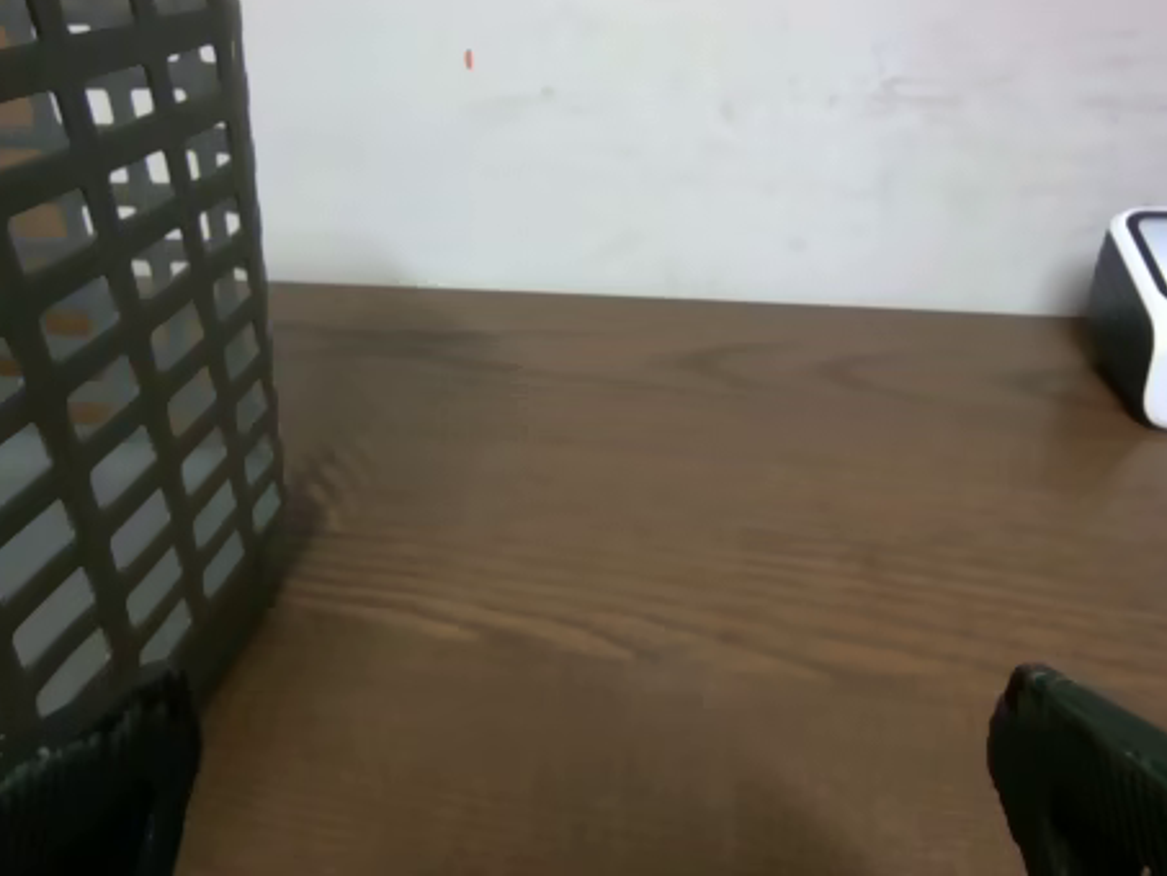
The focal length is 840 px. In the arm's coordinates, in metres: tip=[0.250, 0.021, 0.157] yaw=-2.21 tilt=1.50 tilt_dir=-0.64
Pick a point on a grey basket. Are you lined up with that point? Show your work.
Grey basket: pixel (24, 490)
Spot straight below the gripper: below the picture
Error right in the picture ≈ -0.132 m
Error up in the picture ≈ 0.092 m
Picture right, in the arm's axes = (cos(yaw), sin(yaw)) = (cos(-2.21), sin(-2.21)) = (-0.597, -0.803)
Picture up, in the arm's axes = (-sin(yaw), cos(yaw)) = (0.803, -0.597)
Move = error right · picture right + error up · picture up = -0.132 · (-0.597, -0.803) + 0.092 · (0.803, -0.597) = (0.153, 0.051) m
Target = tip + move = (0.250, 0.021) + (0.153, 0.051) = (0.403, 0.072) m
Distance to move = √(0.153² + 0.051²) = 0.161 m
Lined up (within 0.02 m)? 0.161 ≥ 0.02, so no
